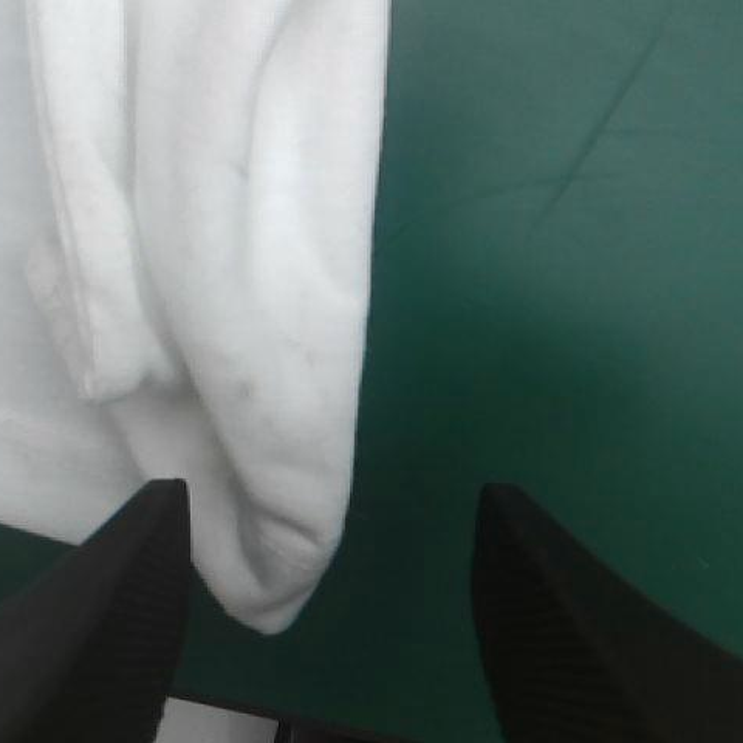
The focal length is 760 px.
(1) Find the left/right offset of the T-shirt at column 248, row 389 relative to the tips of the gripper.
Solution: Left 1.3 centimeters.
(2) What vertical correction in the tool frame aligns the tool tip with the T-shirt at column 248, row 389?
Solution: Up 2.5 centimeters.
